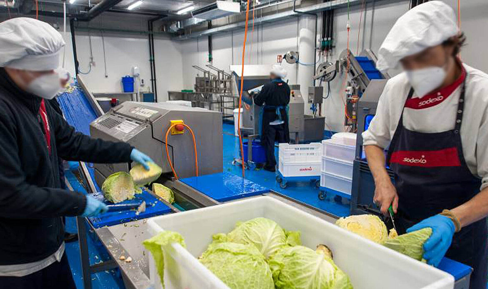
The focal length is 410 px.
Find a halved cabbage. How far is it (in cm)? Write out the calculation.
Position in the image: (365, 227)
Edge pixels: (338, 219), (387, 233)
Apparent span = √((387 - 338)² + (233 - 219)²) = 51 px
Real span ≈ 18.4 cm
Depth = focal length × real span / apparent span = 410 × 18.4 / 51 = 147.9 cm
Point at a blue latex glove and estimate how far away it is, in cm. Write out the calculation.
Position in the image: (436, 237)
Edge pixels: (433, 265), (438, 214)
Apparent span = √((438 - 433)² + (265 - 214)²) = 51 px
Real span ≈ 15.5 cm
Depth = focal length × real span / apparent span = 410 × 15.5 / 51 = 124.6 cm
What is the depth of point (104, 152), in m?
2.076
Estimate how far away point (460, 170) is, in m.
1.533
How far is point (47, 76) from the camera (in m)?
1.520
